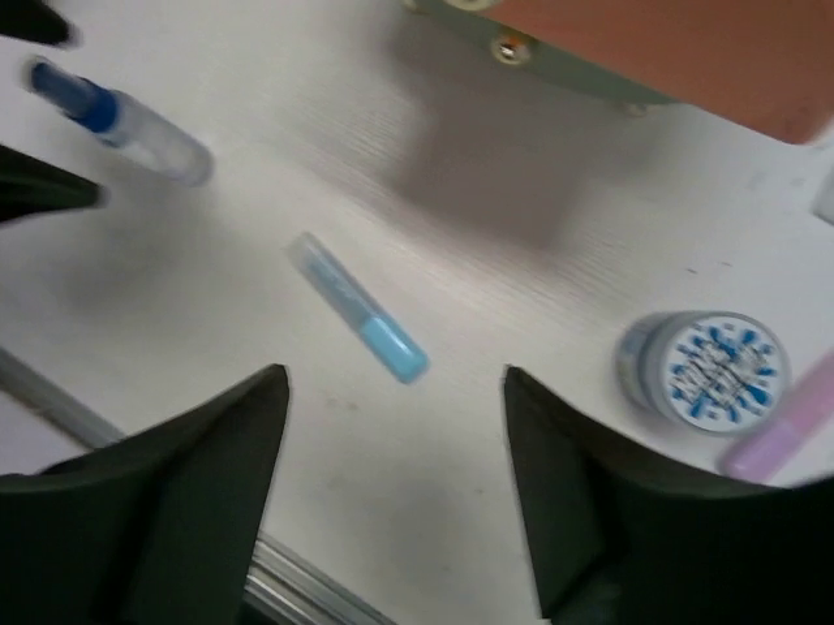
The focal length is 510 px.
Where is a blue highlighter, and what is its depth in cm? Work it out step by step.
Position in the image: (359, 309)
Edges: (293, 242), (420, 375)
Apparent span = sqrt((420 - 293)^2 + (375 - 242)^2) = 184 px
Physical span ≈ 12.1 cm
Distance = focal length * physical span / apparent span = 510 * 12.1 / 184 = 33.5 cm
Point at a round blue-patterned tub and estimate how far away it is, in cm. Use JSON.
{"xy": [704, 369], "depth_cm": 25.5}
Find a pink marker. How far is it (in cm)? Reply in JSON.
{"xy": [782, 423], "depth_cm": 30.7}
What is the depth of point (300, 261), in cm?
33.8
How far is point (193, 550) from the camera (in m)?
0.085
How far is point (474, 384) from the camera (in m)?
0.334
